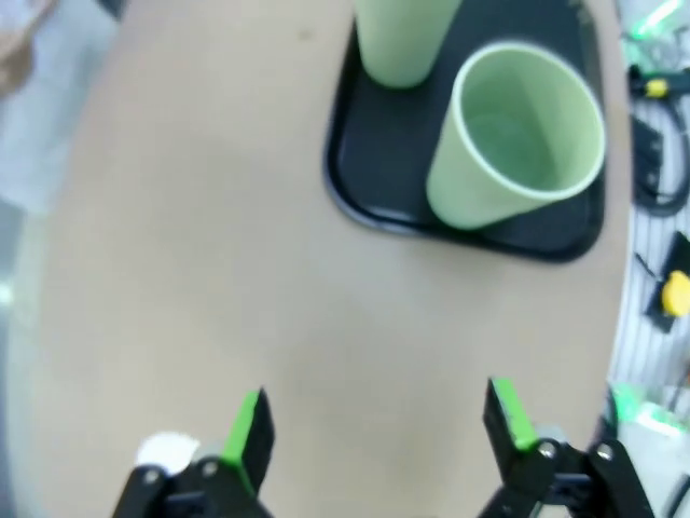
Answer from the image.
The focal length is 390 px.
I want to know how far the green cup seen at (523, 134) is from the camera. Measure in mm. A rough figure will do. Don't use digits.
Answer:
two hundred forty-one millimetres
camera to point (135, 134) distance pls
Measure in mm. A rough figure will do. Don't use digits.
Answer:
three hundred forty-one millimetres
Verify: point (568, 475) has smaller depth from the camera than point (602, 35). (yes/no)
Answer:
yes
Along the viewing direction, how far away is point (618, 80) (mm)? A rough figure will do. Don't use digits.
Answer:
three hundred thirty-seven millimetres
How far does point (303, 83) lie from the point of view of this shot (mm)? A rough figure will do. Don't use digits.
Answer:
three hundred forty-two millimetres
From where this photo was taken, how far away is point (589, 291) (mm)? A rough figure will do. Don't use digits.
Answer:
three hundred nineteen millimetres
Give an estimate of the distance between the green cup seen at (523, 134) and point (602, 35). Measure in mm. A rough figure will do. Don't use digits.
Answer:
two hundred eighty-seven millimetres
Tell me the distance from the camera to point (328, 444). Measure in mm. A rough figure will do. Don't use digits.
Answer:
three hundred eleven millimetres
